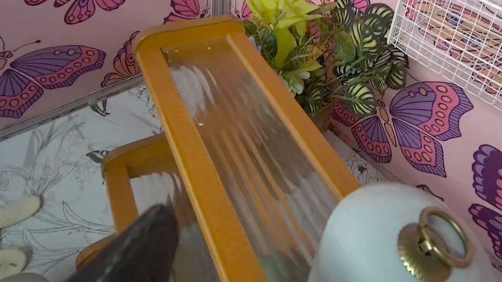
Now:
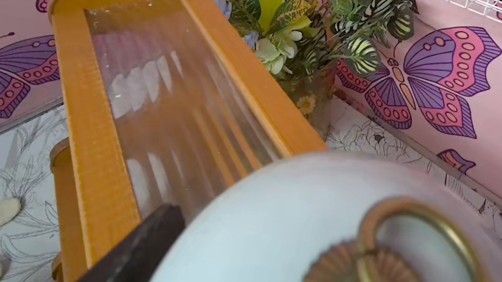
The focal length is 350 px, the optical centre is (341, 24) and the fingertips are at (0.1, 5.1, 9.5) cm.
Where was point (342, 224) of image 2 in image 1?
[409, 217]
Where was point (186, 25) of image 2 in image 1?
[240, 69]
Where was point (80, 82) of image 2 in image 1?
[171, 111]
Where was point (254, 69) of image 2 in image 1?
[297, 113]
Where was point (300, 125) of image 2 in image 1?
[336, 161]
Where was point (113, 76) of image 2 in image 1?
[191, 108]
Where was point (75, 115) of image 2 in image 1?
[178, 139]
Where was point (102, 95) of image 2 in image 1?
[191, 123]
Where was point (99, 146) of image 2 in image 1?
[201, 167]
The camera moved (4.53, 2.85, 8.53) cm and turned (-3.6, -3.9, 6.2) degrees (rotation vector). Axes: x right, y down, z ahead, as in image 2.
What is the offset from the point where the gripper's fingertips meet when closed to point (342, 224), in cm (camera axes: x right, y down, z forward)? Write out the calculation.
In image 1: (409, 217)
Lens distortion: small
Corrected for the turn = (409, 217) rotated by (3.6, 3.9, -6.2) degrees = (451, 183)
Disparity in x = 451 - 342 = 109 px
Pixels from centre = 451 - 341 = 110 px
Depth = (focal length * move right - pixels from centre * move ahead) / disparity = (350 * 4.53 - 110 * 8.53) / 109 = (1585.5 - 938.3) / 109 = 647.2 / 109 = 5.9 cm
Right of the camera ~ 0.0 cm
Down from the camera ~ 3.2 cm
Offset = (right, down, depth) - fingertips = (0.0, 3.2, 5.9) - (0.1, 5.1, 9.5) = (-0.1, -1.9, -3.6) cm
Between the fingers? no
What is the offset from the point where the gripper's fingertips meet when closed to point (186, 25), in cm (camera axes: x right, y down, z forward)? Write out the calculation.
In image 1: (240, 69)
Lens distortion: small
Corrected for the turn = (240, 69) rotated by (3.6, 3.9, -6.2) degrees = (270, 55)
Disparity in x = 270 - 186 = 84 px
Pixels from centre = 270 - 341 = -71 px
Depth = (focal length * move right - pixels from centre * move ahead) / disparity = (350 * 4.53 - (-71) * 8.53) / 84 = (1585.5 - (-605.63)) / 84 = 2191.13 / 84 = 26.1 cm
Right of the camera = (x - centre x) * depth / focal length = (186 - 341) * 26.1 / 350 = -11.6 cm
Down from the camera = (y - centre y) * depth / focal length = (25 - 24) * 26.1 / 350 = 0.1 cm
Offset = (right, down, depth) - fingertips = (-11.6, 0.1, 26.1) - (0.1, 5.1, 9.5) = (-11.7, -5.0, 16.6) cm
Between the fingers? no
